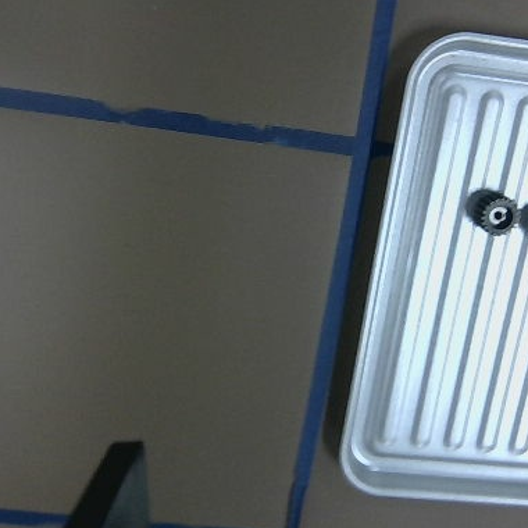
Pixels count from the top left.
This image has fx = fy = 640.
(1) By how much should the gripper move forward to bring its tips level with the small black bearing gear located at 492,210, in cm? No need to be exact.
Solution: about 18 cm
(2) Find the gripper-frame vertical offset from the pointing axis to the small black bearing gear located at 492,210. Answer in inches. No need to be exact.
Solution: up: 2 in
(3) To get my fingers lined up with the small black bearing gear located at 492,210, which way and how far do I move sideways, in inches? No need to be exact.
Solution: right: 4 in
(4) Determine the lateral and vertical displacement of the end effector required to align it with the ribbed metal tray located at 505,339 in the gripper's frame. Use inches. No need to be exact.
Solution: right: 4 in, down: 1 in
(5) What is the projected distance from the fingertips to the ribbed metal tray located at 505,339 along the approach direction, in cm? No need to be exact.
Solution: about 20 cm
